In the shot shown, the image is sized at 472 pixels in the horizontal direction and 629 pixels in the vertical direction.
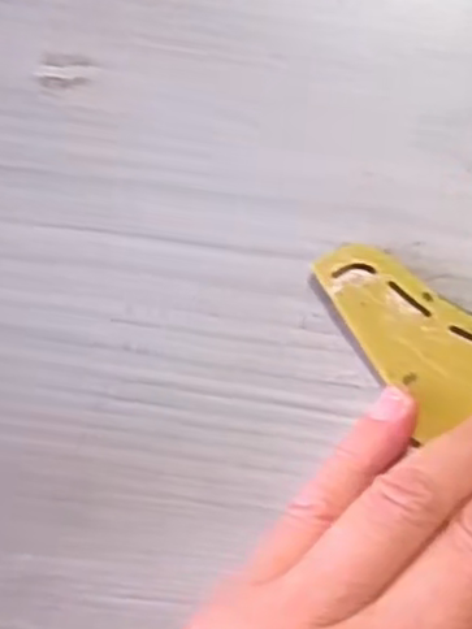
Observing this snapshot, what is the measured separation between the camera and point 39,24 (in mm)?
253

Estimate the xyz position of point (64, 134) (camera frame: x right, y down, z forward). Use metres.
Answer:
(-0.047, -0.050, 0.250)

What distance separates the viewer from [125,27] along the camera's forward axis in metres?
0.25

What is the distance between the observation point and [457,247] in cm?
23.9

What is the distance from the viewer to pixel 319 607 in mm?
192

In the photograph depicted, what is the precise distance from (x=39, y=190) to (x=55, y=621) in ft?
0.37

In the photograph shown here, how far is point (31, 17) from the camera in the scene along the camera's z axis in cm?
25.3

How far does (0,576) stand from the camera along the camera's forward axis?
0.24 metres

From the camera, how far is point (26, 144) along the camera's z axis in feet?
0.82

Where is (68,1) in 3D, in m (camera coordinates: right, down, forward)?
(-0.047, -0.089, 0.254)

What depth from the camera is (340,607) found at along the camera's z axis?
192 mm

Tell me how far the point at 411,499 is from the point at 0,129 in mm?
147

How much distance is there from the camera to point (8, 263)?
0.25 metres

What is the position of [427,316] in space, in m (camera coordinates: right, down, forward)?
(0.050, 0.000, 0.233)
